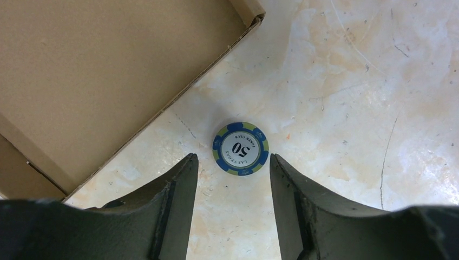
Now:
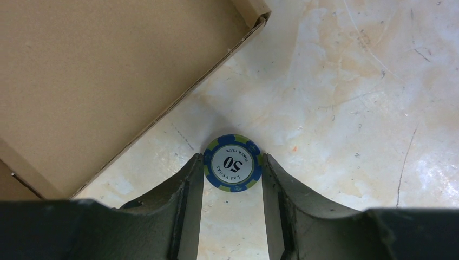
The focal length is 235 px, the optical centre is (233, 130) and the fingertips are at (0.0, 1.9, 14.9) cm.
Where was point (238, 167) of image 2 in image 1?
[245, 152]
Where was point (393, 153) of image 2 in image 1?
[377, 139]
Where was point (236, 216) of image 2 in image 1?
[235, 199]
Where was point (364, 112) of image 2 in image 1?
[350, 103]
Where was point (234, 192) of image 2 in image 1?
[241, 175]
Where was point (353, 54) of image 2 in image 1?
[340, 50]
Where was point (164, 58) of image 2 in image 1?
[169, 54]
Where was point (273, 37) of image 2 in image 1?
[268, 34]
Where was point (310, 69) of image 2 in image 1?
[302, 63]
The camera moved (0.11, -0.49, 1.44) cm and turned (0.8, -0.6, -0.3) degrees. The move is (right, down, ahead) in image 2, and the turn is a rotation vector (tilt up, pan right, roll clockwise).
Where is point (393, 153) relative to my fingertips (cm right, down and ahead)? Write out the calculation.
Same point in image 1: (377, 139)
Lens distortion: small
Corrected for the turn = (377, 139) rotated by (-0.8, 0.6, 0.3) degrees = (380, 143)
Parallax in x = 380 - 393 = -13 px
Pixels from centre = 380 - 233 = 147 px
Depth = (focal length · move right - pixels from centre · move ahead) / parallax = (235 · 0.11 - 147 · 1.44) / (-13) = (25.85 - 211.68) / (-13) = -185.83 / (-13) = 14.3 cm
Right of the camera ≈ 9.9 cm
Down from the camera ≈ 1.4 cm
From the fingertips = (right, down, depth) - fingertips = (9.9, 1.4, 14.3) - (0.0, 1.9, 14.9) = (9.9, -0.5, -0.6) cm
Between the fingers? no
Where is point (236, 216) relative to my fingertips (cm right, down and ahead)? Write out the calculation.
Same point in image 1: (235, 199)
Lens distortion: small
Corrected for the turn = (235, 199) rotated by (-0.8, 0.6, 0.3) degrees = (237, 203)
Parallax in y = 203 - 216 = -13 px
Pixels from centre = 203 - 130 = 73 px
Depth = (focal length · move down - pixels from centre · move ahead) / parallax = (235 · (-0.49) - 73 · 1.44) / (-13) = (-115.15 - 105.12) / (-13) = -220.27 / (-13) = 16.9 cm
Right of the camera = (x - centre x) · depth / focal length = (236 - 233) · 16.9 / 235 = 0.2 cm
Down from the camera = (y - centre y) · depth / focal length = (216 - 130) · 16.9 / 235 = 6.2 cm
From the fingertips = (right, down, depth) - fingertips = (0.2, 6.2, 16.9) - (0.0, 1.9, 14.9) = (0.2, 4.3, 2.0) cm
Between the fingers? no
